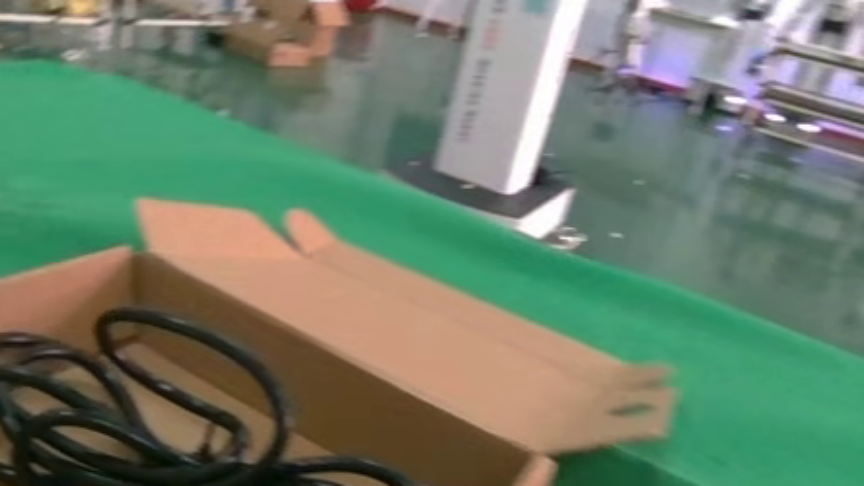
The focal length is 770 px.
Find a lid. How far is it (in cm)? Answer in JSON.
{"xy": [516, 378], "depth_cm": 44.9}
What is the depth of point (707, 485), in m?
0.379
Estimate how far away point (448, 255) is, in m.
0.635
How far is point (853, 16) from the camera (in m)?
5.183
